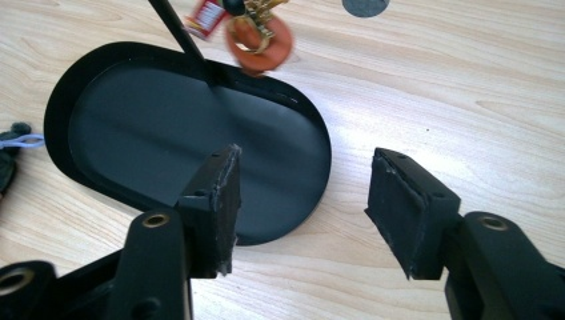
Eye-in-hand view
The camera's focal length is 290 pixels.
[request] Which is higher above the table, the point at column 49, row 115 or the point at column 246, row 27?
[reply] the point at column 246, row 27
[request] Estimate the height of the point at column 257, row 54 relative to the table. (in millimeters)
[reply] 101 mm
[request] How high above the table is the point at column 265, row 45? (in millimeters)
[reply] 104 mm
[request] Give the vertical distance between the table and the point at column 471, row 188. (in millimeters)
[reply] 0 mm
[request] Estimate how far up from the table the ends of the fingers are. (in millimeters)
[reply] 157 mm
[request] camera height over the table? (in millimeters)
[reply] 268 mm
